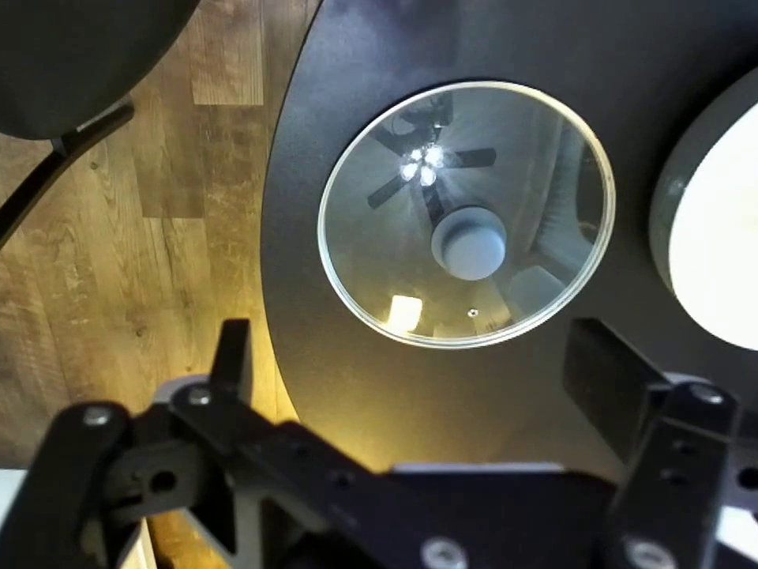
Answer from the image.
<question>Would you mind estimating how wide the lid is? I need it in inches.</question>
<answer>10.6 inches.</answer>
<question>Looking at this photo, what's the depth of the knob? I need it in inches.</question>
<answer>19.8 inches.</answer>
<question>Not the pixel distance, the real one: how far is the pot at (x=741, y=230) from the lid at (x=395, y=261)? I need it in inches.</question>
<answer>11.1 inches.</answer>
